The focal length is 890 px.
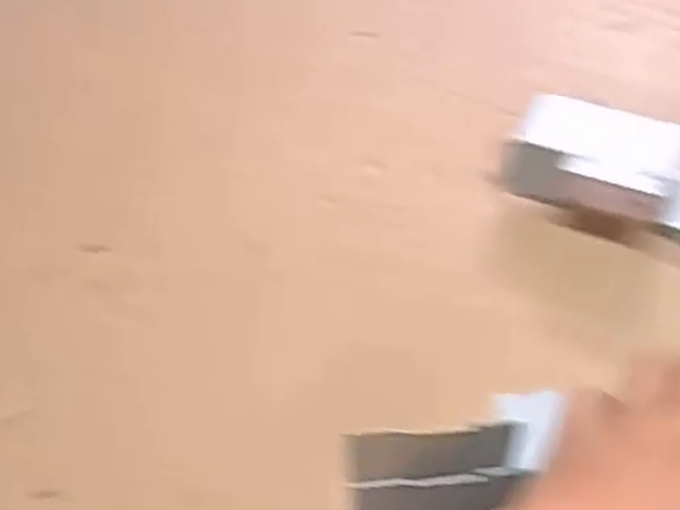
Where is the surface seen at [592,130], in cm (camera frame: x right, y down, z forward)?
(17.8, -8.8, 62.2)

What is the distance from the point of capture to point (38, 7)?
3.267 ft

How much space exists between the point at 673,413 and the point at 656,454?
0.107 ft

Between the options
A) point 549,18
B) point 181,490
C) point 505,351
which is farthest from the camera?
point 549,18

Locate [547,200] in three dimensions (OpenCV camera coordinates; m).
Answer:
(0.147, -0.038, 0.628)

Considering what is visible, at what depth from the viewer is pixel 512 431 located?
411mm

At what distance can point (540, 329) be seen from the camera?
1.890 feet

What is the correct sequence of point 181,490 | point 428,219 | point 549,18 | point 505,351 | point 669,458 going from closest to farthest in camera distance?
point 669,458 → point 181,490 → point 505,351 → point 428,219 → point 549,18

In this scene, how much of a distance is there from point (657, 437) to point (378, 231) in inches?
13.00

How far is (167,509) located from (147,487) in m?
0.017

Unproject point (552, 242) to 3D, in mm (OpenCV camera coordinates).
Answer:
(147, -9, 611)

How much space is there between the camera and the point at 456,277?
0.606m

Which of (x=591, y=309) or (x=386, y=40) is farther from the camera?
(x=386, y=40)

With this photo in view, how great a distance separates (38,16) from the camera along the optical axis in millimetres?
989

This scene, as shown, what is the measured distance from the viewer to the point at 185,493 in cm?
51.4

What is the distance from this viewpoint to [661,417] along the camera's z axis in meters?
0.333

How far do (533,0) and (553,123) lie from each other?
0.247 metres

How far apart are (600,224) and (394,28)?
0.335 m

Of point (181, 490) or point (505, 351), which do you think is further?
point (505, 351)

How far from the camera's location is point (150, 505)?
1.662 feet

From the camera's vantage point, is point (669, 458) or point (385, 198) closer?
point (669, 458)

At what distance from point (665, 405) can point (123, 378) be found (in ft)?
1.108
